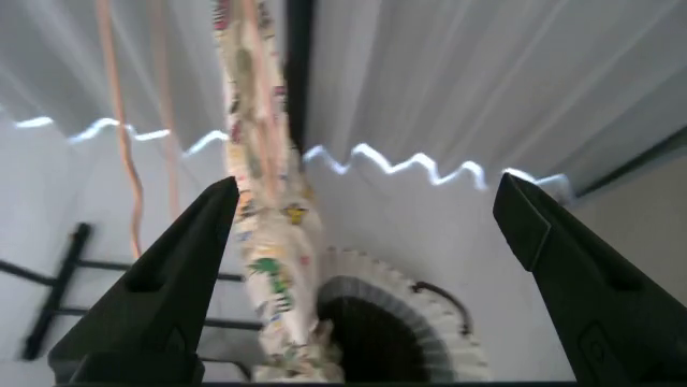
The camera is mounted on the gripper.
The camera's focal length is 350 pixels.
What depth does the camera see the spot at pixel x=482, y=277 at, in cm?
123.5

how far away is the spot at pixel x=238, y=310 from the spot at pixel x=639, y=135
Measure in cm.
140.4

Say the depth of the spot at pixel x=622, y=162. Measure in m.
1.156

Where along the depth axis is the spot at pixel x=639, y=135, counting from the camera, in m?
1.116

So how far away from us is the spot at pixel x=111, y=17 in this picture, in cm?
87.4

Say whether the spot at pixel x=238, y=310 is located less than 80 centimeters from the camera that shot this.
No

